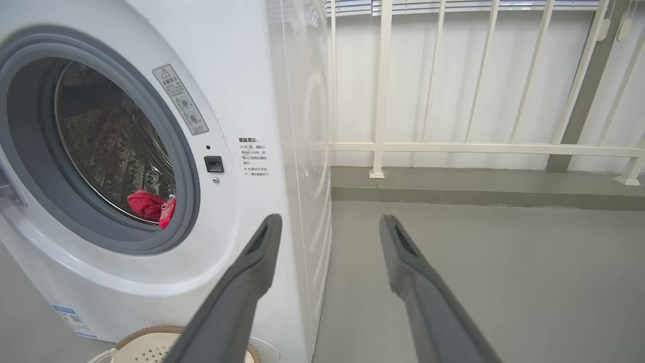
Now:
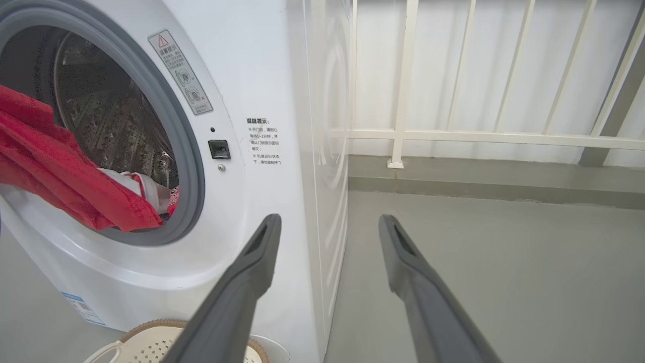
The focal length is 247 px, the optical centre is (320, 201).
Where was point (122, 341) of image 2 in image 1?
[117, 348]
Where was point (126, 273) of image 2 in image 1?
[121, 282]
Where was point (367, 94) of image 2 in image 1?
[348, 109]
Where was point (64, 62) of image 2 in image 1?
[64, 85]
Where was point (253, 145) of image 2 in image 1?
[244, 160]
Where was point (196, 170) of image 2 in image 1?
[192, 182]
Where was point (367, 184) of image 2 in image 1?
[349, 194]
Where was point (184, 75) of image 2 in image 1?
[184, 102]
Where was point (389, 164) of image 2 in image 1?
[370, 174]
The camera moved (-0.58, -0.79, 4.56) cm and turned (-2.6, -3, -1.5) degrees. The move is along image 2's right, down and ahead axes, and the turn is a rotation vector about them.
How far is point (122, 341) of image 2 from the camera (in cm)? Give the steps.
Same point in image 1: (117, 348)
Lens distortion: too large to triangulate
Depth: about 43.6 cm
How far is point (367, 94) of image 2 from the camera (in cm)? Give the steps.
Same point in image 1: (348, 109)
Lens distortion: small
Without the rotation = (348, 109) rotated by (2.6, 3, 1.5) degrees = (364, 96)
Shift in x = 364 - 367 = -3 px, too small to triangulate
Depth: about 119.9 cm
